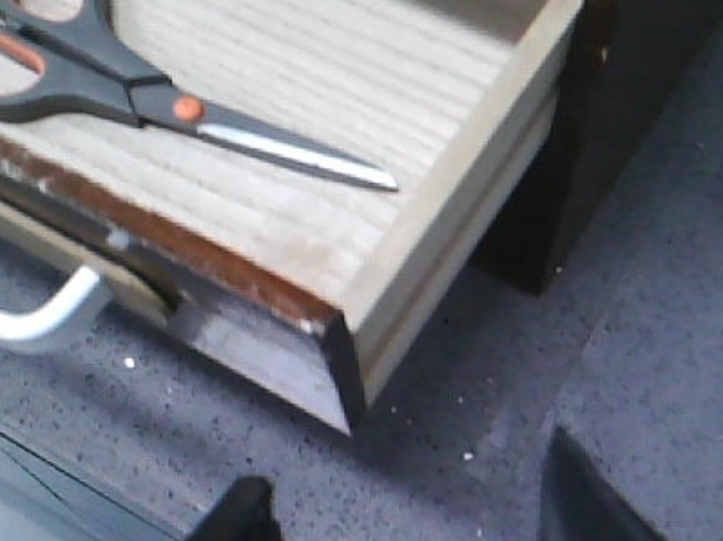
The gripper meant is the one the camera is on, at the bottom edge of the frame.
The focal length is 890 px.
Find the gripper displacement, left-right and up-down in the camera view, that aligns it with the scissors. A rough figure will do. -> 12 centimetres to the left / 3 centimetres up
How far away from the viewer does the white handle at (44, 330) sit? A rough figure will do. -> roughly 25 centimetres
Tell the distance of the fingers tips to the drawer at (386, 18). A rough figure will do. -> roughly 27 centimetres
